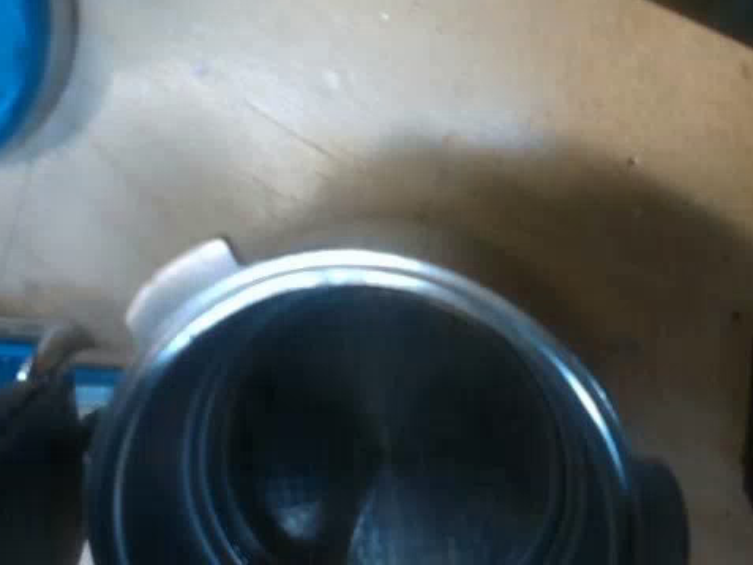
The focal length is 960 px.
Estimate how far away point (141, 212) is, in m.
0.142
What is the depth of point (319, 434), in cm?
12.6
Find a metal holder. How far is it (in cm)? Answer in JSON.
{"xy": [363, 423], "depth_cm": 12.5}
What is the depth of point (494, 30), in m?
0.125
